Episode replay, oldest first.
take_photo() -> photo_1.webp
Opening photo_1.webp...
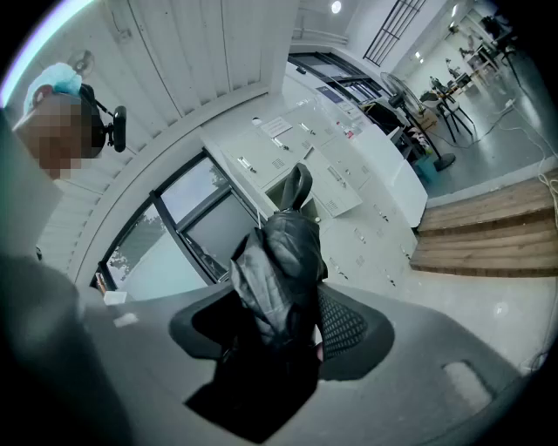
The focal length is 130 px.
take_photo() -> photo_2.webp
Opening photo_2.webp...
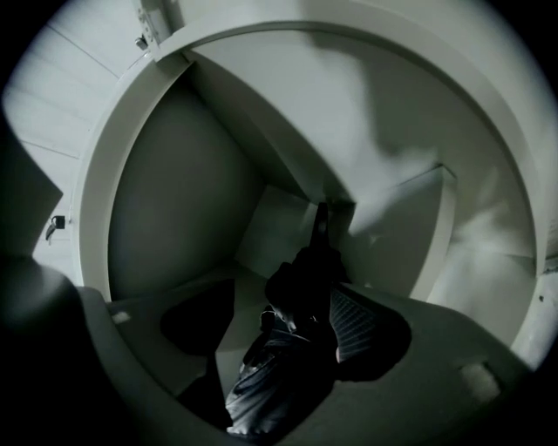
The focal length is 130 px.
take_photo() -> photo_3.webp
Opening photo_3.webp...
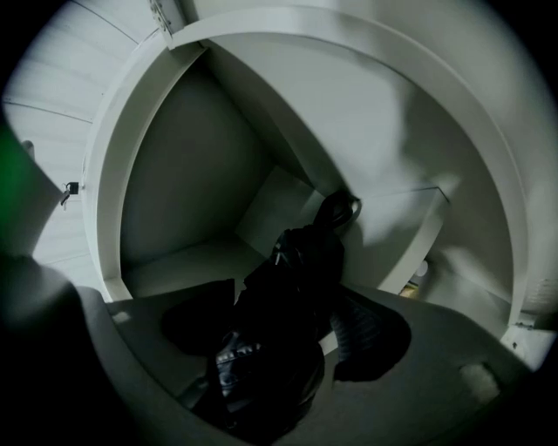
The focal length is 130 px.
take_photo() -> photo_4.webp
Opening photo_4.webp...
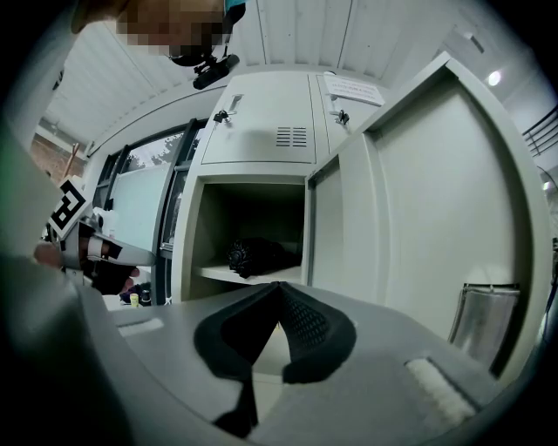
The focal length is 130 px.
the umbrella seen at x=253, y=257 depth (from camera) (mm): 260
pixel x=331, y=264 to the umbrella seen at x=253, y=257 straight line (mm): 159
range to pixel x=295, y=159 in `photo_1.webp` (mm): 834
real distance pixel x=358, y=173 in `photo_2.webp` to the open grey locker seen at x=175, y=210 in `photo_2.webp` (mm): 221
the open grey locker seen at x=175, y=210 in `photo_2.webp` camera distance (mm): 138
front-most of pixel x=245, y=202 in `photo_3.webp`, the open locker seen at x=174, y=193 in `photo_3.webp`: open locker seen at x=174, y=193 in `photo_3.webp`
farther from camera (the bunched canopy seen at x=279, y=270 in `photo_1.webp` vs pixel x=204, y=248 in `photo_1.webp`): pixel x=204, y=248 in `photo_1.webp`
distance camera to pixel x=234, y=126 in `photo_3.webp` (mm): 163
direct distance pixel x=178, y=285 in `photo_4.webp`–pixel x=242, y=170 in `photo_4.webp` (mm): 266
